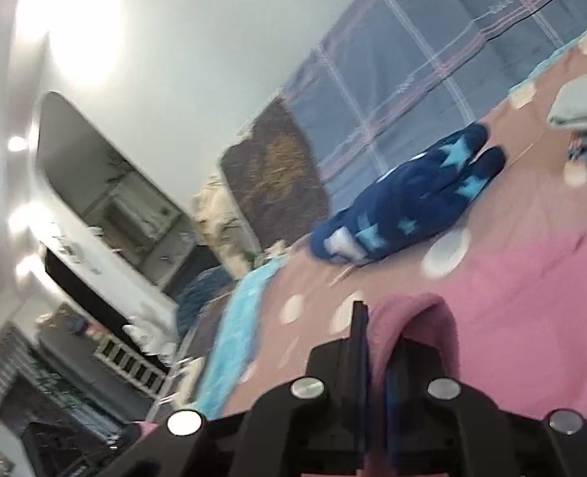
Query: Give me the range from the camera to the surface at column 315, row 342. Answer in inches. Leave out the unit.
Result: 23.6
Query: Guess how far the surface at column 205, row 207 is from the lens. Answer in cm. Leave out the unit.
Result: 176.5
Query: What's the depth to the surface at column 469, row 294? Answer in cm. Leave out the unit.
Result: 35.1
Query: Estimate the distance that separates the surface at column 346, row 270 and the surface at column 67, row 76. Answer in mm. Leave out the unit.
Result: 2076
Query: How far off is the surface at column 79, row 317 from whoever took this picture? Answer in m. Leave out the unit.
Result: 4.240
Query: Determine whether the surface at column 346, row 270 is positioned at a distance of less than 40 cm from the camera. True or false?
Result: false
